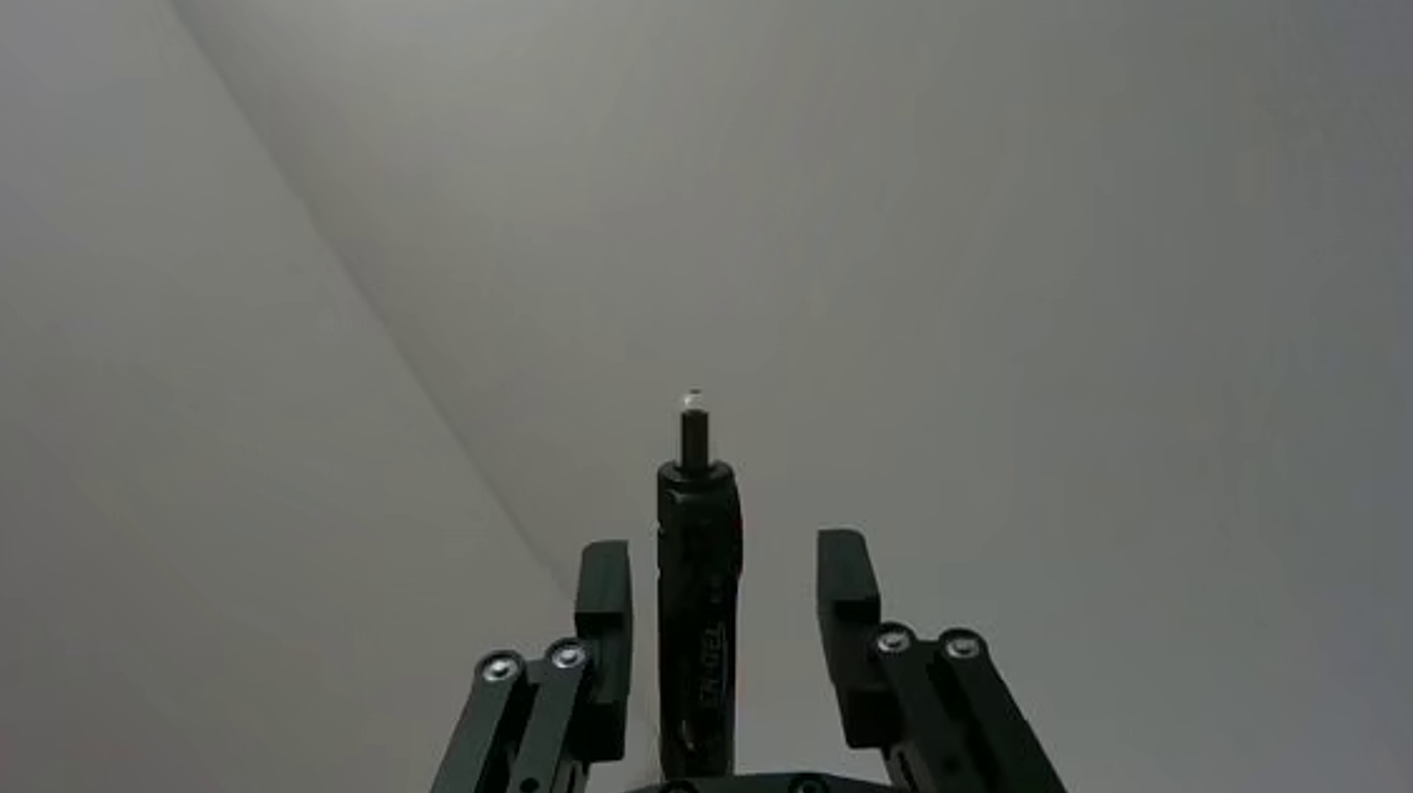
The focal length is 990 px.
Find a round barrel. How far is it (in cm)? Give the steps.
Location: (696, 580)
Opposite edges: (658, 588), (739, 588)
Apparent span = 739 - 658 = 81 px
Physical span ≈ 1.2 cm
Distance from the camera = focal length × physical span / apparent span = 990 × 1.2 / 81 = 14.7 cm
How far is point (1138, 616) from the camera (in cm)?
44.2
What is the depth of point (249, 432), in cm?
71.0
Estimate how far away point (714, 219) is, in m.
0.492
